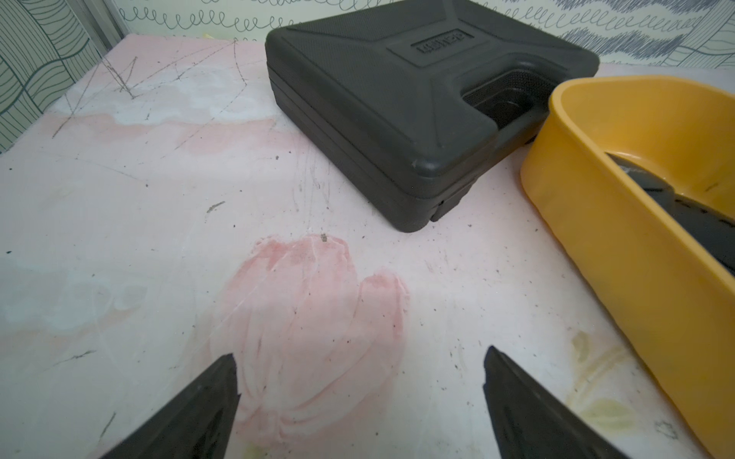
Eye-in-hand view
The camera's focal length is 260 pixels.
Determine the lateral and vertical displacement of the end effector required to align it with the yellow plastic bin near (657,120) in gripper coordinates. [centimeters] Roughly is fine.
Right 25 cm; up 6 cm.
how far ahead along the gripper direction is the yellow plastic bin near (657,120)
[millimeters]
168 mm.
